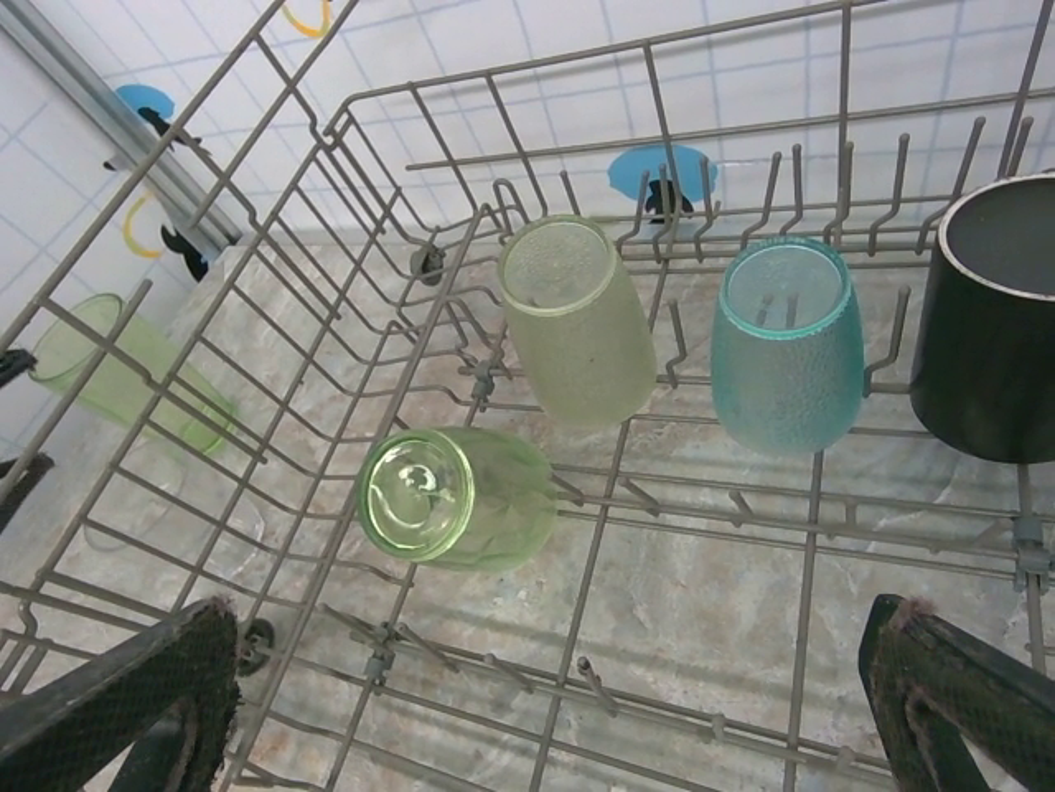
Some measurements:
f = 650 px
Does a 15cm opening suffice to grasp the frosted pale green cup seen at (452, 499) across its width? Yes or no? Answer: Yes.
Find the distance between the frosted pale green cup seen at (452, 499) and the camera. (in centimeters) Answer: That's 30.2cm.
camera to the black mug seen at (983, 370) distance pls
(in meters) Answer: Estimated at 0.266m.
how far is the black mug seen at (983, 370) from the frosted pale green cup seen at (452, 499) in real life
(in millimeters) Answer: It comes to 236mm.
